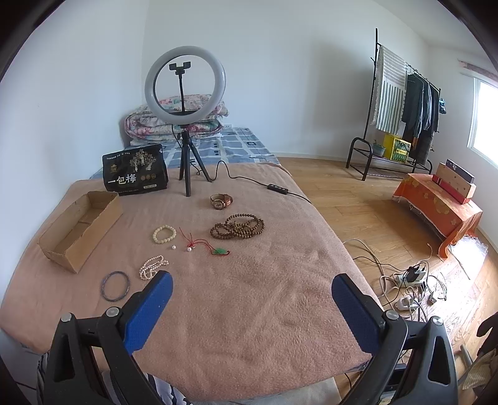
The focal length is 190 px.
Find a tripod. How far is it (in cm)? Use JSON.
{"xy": [187, 145], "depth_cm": 55.2}
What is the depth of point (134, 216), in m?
0.470
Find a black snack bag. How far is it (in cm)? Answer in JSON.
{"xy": [137, 170], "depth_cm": 55.3}
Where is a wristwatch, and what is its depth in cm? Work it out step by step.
Position in the image: (220, 201)
Edge pixels: (211, 202), (232, 202)
Size in the image = 232 − 211 = 21 px
Physical size ≈ 6.1 cm
Distance from the camera = focal length × physical size ÷ size in the image = 190 × 6.1 ÷ 21 = 55.2 cm
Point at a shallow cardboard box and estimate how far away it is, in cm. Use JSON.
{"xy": [101, 217], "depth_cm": 37.0}
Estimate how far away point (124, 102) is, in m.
1.004
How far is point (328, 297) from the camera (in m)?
0.309
